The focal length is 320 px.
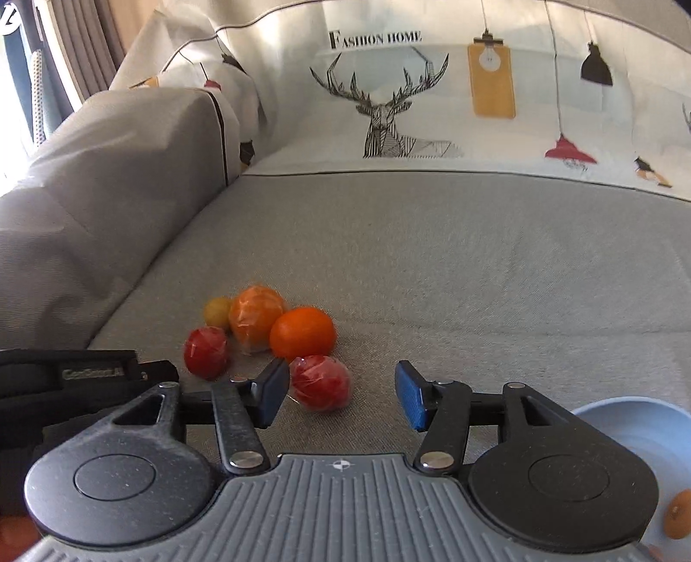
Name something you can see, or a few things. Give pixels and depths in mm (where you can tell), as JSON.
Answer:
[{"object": "wrapped red fruit", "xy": [319, 382], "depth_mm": 159}, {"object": "printed deer-pattern cover", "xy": [410, 95], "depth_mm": 378}, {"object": "small orange-brown fruit", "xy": [678, 514]}, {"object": "blue bowl", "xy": [635, 422]}]

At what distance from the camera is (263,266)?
0.267m

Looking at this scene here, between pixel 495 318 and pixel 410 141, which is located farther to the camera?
pixel 410 141

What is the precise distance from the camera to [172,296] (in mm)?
248

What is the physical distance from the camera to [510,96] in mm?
334

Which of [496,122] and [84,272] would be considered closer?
[84,272]

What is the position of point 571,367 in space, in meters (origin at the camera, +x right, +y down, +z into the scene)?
(0.140, 0.047, 0.157)

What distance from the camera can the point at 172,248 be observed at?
28.6cm

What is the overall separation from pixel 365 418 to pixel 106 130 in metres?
0.330

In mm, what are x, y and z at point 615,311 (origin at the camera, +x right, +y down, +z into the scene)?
(198, 15, 171)

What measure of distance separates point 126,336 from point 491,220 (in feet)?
1.047

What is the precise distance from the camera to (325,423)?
168 mm

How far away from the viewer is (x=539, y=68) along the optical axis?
297 mm

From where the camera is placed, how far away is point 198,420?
84 millimetres

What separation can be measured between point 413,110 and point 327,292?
11.90 inches

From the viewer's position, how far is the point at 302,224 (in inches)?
11.80

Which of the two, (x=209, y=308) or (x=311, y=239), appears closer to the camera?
(x=209, y=308)

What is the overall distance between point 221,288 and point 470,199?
0.241 metres
